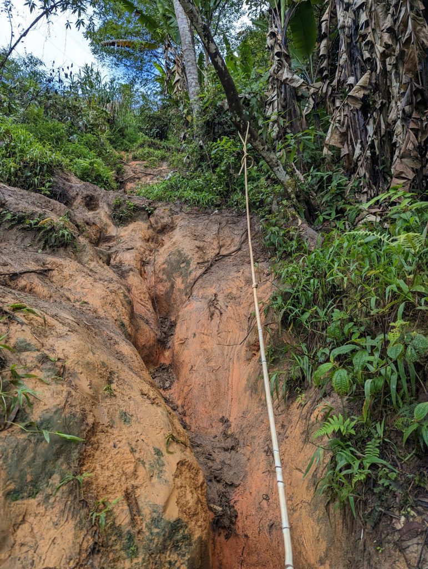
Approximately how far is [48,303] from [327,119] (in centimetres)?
477

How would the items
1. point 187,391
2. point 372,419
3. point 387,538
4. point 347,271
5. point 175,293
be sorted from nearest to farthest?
1. point 387,538
2. point 372,419
3. point 347,271
4. point 187,391
5. point 175,293

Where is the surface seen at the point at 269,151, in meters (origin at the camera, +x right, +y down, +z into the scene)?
(0.70, -1.67, 4.71)

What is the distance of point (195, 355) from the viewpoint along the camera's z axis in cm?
446

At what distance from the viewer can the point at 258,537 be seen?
2.95 m

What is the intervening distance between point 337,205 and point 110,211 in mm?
3730

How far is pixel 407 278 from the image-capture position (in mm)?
2883

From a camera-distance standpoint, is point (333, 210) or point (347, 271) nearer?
point (347, 271)

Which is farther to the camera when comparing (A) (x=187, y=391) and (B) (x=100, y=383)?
(A) (x=187, y=391)

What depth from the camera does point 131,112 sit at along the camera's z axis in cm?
1160

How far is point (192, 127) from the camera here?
298 inches

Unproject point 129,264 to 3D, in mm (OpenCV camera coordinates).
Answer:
(-1254, -291, 5535)

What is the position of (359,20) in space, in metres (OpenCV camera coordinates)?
(1.70, -3.08, 4.38)

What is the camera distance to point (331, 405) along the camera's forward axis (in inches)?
116

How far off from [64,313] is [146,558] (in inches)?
79.0

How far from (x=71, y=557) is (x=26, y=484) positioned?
0.44 m

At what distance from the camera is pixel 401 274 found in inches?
116

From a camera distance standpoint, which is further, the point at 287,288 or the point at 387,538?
the point at 287,288

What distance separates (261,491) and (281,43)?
5.60 m

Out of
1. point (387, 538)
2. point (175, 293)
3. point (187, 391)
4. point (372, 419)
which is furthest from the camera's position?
point (175, 293)

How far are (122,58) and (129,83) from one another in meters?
1.30

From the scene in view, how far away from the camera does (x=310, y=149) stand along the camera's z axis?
553 centimetres

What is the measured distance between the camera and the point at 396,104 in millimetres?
4180
